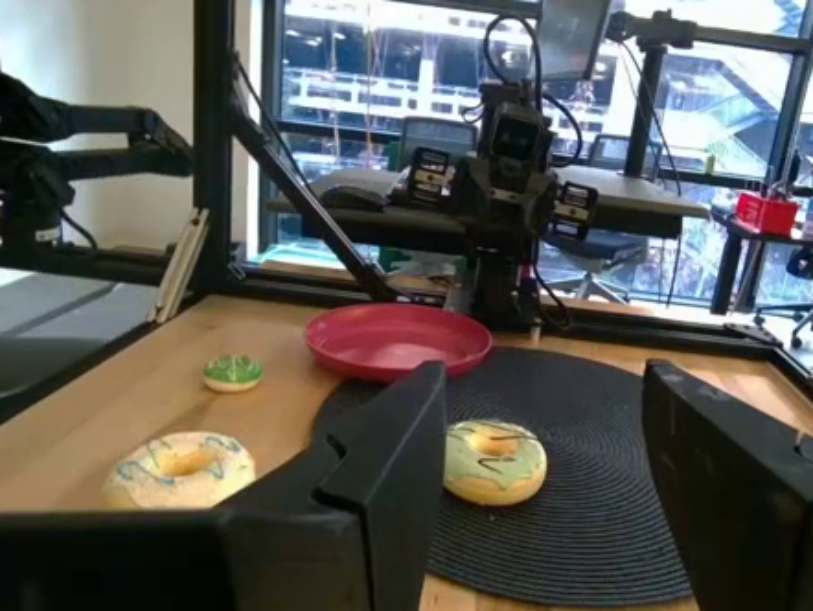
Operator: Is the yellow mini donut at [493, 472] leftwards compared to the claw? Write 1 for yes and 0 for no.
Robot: 1
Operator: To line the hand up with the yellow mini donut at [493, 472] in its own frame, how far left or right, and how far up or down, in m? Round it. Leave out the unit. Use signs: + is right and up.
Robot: [-0.01, -0.21]
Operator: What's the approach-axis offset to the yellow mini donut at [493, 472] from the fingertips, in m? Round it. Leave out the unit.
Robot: 0.25
